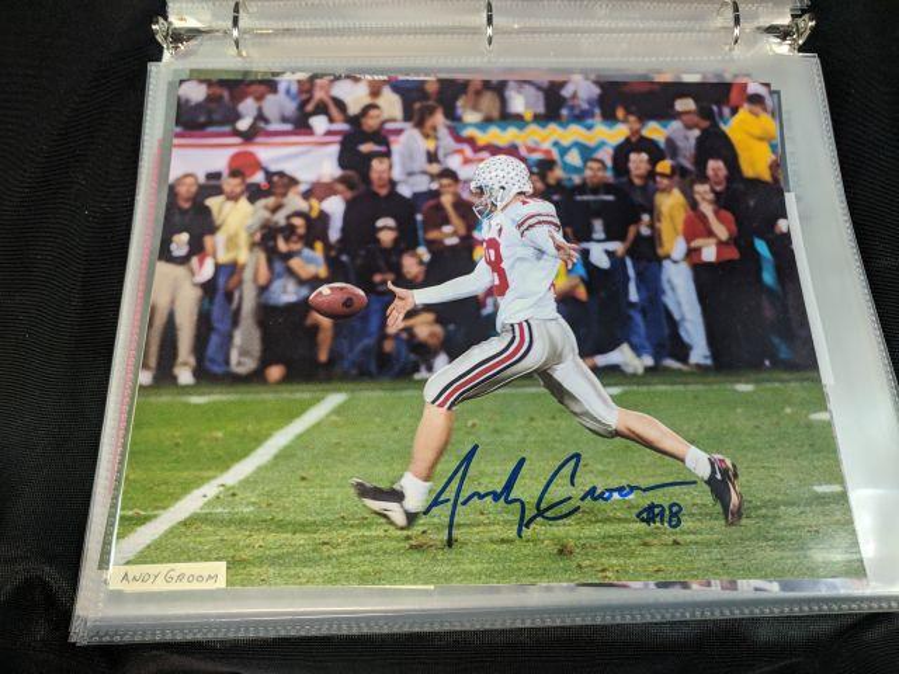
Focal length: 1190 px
> Find the true width of the football photograph near (481, 336). Reply in plain English.
Something like 254 mm.
> Along the viewing direction, how far away is the football photograph near (481, 336)? Reply in plain English.
I'd say 440 mm.
